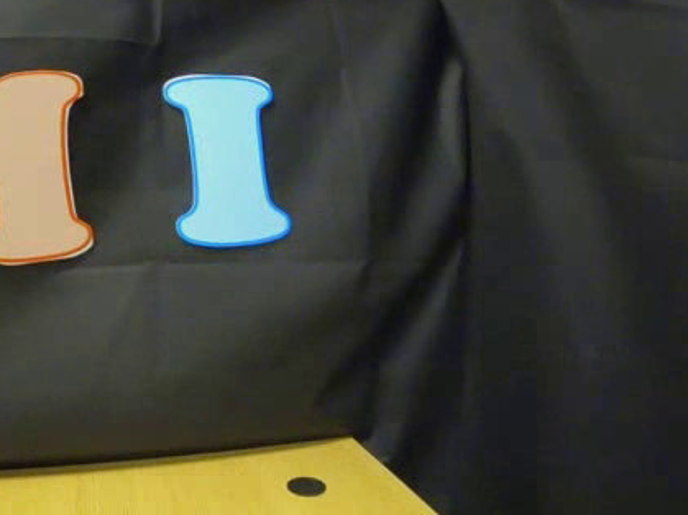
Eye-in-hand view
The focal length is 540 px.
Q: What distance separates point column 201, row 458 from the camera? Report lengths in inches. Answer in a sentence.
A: In this image, the depth of point column 201, row 458 is roughly 27.7in.
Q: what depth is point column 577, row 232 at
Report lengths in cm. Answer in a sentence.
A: The distance between the lens and point column 577, row 232 is 84.3cm.
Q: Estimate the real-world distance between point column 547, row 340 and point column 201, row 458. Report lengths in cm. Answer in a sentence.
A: The real-world distance between point column 547, row 340 and point column 201, row 458 is approximately 61.8cm.
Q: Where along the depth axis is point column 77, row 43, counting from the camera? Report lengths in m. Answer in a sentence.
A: The z-distance from the camera to point column 77, row 43 is 0.661m.
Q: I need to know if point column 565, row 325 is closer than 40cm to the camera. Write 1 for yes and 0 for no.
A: 0
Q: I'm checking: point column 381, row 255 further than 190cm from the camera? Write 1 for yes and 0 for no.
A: 0
